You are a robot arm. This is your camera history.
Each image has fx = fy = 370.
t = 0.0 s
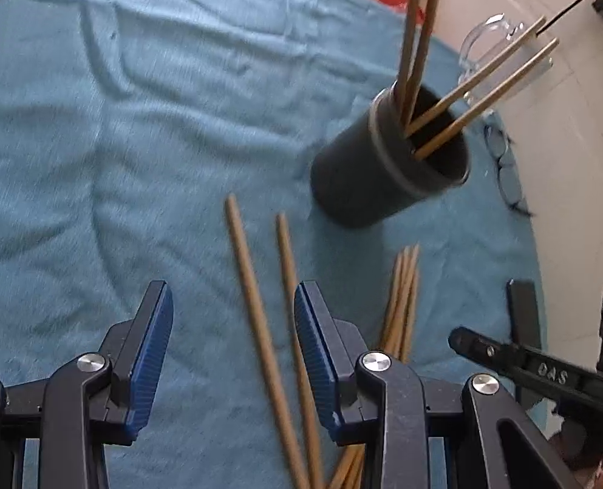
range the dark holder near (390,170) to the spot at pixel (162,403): 19 cm.
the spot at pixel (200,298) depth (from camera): 22 cm.
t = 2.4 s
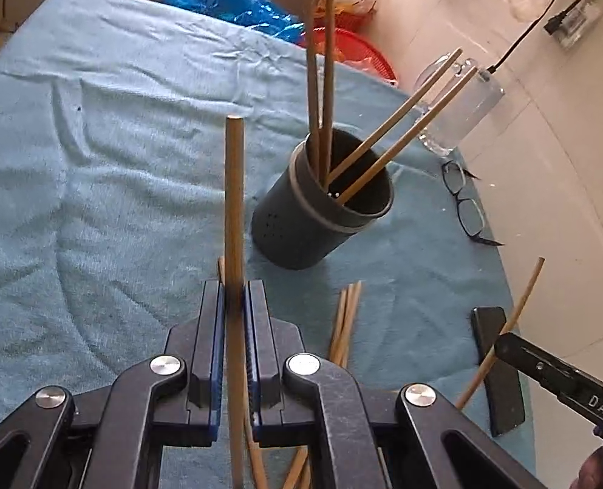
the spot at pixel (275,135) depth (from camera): 40 cm.
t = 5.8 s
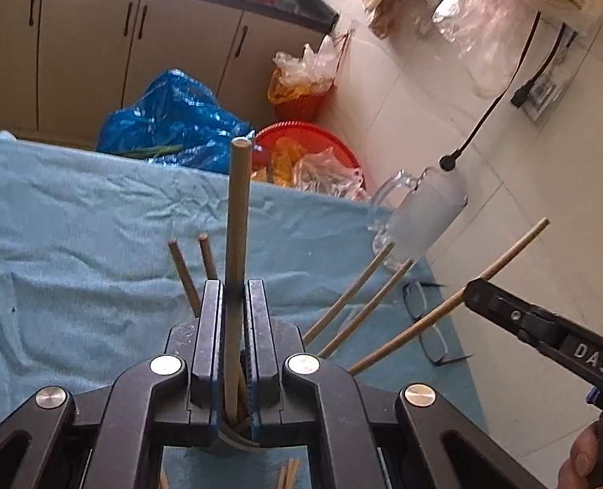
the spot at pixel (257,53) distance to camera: 124 cm.
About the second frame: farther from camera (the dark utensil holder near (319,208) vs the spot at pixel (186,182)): The spot at pixel (186,182).
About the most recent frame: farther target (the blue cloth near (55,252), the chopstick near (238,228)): The blue cloth.
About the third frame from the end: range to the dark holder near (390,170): 23 cm.
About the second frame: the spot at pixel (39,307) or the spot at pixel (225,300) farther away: The spot at pixel (39,307).
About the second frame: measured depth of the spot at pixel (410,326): 37 cm.
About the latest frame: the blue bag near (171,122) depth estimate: 78 cm.
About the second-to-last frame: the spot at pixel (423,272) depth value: 41 cm.
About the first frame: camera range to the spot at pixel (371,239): 31 cm.
